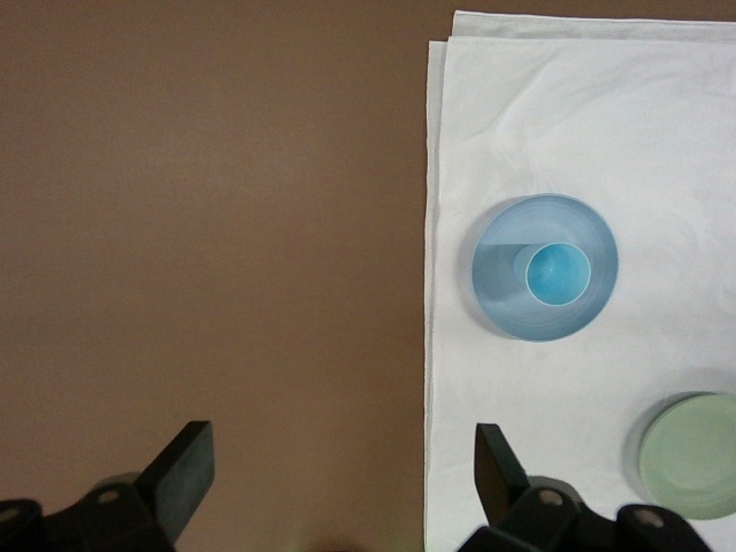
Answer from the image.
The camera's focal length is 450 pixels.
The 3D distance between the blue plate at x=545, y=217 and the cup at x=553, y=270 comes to 7 cm.
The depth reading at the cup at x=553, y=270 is 58 cm.
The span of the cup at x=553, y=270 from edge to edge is 9 cm.
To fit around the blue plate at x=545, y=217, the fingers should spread 20 cm.
